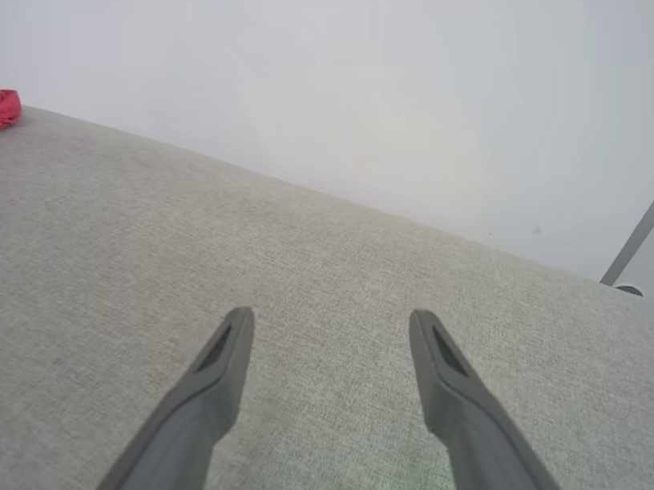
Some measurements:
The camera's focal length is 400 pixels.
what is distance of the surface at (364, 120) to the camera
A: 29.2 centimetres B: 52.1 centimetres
B
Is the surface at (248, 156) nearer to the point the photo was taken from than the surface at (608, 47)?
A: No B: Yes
A
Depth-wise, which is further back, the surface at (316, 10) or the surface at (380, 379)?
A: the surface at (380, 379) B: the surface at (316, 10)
B
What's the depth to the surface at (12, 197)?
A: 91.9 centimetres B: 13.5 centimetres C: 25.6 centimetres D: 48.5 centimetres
C
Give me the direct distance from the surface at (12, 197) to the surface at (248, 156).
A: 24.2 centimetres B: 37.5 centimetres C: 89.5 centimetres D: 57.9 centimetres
B
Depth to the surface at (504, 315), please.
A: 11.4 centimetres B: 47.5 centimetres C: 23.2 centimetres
C
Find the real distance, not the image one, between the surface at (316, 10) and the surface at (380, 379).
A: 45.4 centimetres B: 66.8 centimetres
A
